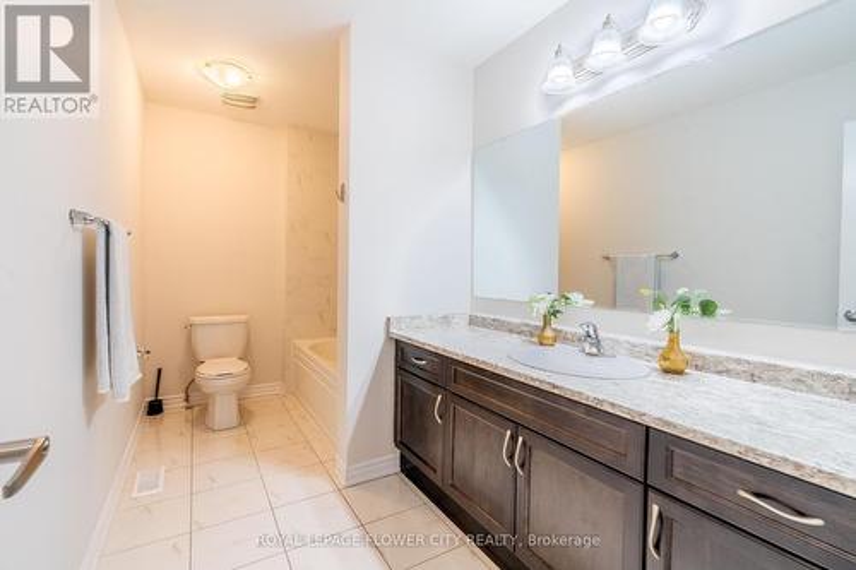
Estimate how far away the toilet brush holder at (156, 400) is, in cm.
298.6
